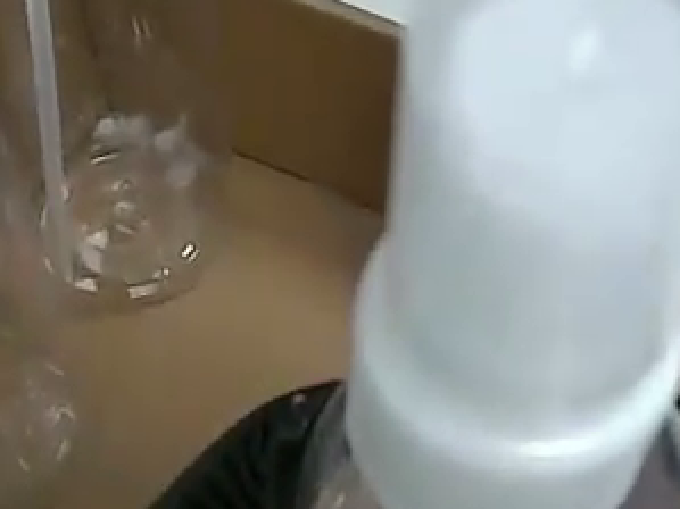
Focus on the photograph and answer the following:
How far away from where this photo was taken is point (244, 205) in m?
0.237

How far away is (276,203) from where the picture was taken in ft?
0.780

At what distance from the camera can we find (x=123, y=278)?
219 millimetres

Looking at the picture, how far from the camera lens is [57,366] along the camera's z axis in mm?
213

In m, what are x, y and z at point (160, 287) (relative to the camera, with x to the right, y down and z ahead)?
(-0.037, 0.007, 0.221)

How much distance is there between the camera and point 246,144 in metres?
0.240

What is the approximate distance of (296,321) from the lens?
21.9 cm

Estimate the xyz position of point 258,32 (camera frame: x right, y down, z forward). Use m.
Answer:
(-0.016, -0.044, 0.213)

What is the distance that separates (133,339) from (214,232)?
2.9 cm

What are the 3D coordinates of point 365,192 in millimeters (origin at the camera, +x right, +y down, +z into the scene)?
(6, -14, 234)

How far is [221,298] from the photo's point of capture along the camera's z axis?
0.222m

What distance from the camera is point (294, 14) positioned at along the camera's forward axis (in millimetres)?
205

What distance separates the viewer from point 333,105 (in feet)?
0.717
